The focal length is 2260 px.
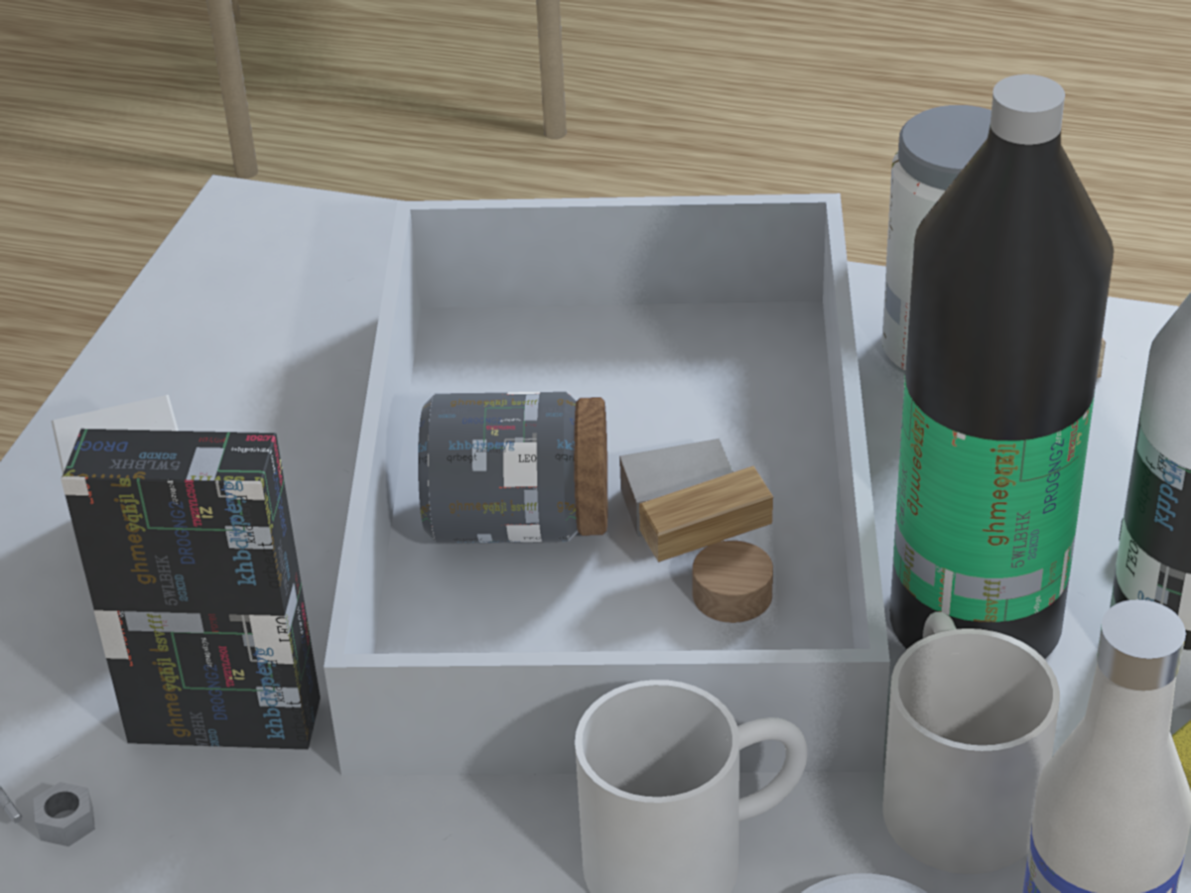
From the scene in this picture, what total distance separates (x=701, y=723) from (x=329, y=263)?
511mm

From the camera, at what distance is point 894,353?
1305 mm

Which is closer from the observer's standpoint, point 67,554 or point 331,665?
point 331,665

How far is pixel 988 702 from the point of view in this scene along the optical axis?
105.8 centimetres

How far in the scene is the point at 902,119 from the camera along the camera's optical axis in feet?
9.12

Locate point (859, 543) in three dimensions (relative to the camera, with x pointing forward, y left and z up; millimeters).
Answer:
(1099, -128, -47)

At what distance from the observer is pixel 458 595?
3.869 feet

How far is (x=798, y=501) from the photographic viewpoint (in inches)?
48.25

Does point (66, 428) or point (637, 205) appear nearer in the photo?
point (66, 428)

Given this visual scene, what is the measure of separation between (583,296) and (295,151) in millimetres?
1483

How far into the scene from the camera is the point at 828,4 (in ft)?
9.85

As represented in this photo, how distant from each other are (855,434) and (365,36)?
1.95m

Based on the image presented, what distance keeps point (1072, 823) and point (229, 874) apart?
400mm

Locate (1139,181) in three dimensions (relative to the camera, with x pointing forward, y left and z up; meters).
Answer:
(2.660, -0.641, 0.312)

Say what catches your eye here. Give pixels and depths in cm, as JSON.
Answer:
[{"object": "bottle", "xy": [999, 382], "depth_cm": 100.3}, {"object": "nut", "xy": [59, 804], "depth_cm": 107.7}]

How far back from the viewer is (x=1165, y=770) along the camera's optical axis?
855mm

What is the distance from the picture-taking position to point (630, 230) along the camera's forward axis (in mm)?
1332

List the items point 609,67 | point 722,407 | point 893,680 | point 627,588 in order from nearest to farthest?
point 893,680 < point 627,588 < point 722,407 < point 609,67
